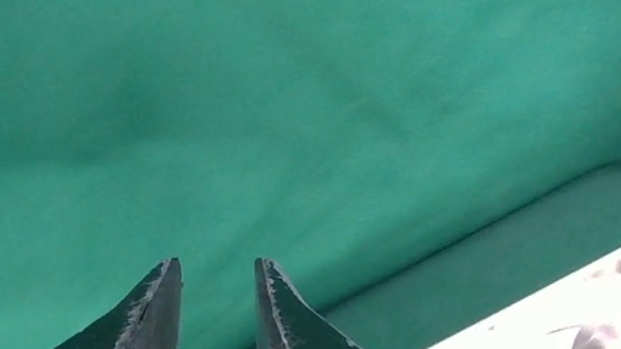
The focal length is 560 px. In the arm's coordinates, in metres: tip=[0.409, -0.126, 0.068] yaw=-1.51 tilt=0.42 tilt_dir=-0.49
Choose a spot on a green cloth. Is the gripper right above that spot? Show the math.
Green cloth: pixel (85, 52)
Going straight down, the gripper lands at: (192, 180)
Gap right in the image ≈ -0.029 m
Gap up in the image ≈ 0.047 m
Image right, in the arm's axes = (cos(yaw), sin(yaw)) = (cos(-1.51), sin(-1.51)) = (0.061, -0.998)
Image up, in the arm's axes = (-sin(yaw), cos(yaw)) = (0.998, 0.061)
Move = gap right × image right + gap up × image up = -0.029 × (0.061, -0.998) + 0.047 × (0.998, 0.061) = (0.045, 0.032) m
New position = tip + move = (0.409, -0.126) + (0.045, 0.032) = (0.454, -0.094) m
Length of the move = √(0.045² + 0.032²) = 0.055 m
Lined up (within 0.02 m)? 0.055 ≥ 0.02, so no
